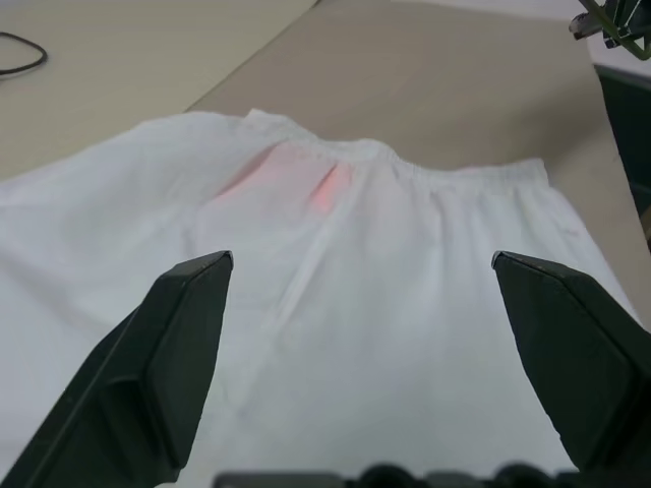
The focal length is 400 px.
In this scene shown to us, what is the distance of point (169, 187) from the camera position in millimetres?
289

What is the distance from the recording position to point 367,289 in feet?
0.737

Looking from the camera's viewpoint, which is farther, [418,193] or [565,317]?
[418,193]

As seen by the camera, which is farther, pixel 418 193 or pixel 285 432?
pixel 418 193

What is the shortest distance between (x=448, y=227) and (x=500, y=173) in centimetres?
8.4

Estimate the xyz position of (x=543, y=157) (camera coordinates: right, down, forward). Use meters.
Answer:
(0.189, -0.075, 0.343)

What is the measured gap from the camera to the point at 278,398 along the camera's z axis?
180 millimetres

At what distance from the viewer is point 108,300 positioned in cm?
21.3

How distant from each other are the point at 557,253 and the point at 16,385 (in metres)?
0.298

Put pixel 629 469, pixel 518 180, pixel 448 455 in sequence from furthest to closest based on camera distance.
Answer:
pixel 518 180, pixel 448 455, pixel 629 469

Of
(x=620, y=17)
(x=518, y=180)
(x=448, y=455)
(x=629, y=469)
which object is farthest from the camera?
(x=518, y=180)

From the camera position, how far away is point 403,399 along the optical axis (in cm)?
18.3

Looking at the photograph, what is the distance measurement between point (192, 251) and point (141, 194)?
2.98 inches

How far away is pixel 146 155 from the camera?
1.025 ft

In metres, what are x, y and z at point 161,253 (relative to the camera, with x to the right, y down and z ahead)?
(-0.098, 0.006, 0.239)

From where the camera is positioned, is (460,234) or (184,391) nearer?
(184,391)

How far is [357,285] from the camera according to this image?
0.742 ft

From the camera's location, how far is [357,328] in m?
0.207

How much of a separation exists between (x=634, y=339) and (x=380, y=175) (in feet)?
0.804

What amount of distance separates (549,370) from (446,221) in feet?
0.648

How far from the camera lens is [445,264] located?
9.50 inches

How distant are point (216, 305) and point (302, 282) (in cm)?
13.4

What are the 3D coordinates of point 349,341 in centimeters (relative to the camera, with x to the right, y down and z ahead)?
(1.2, 4.9, 20.2)
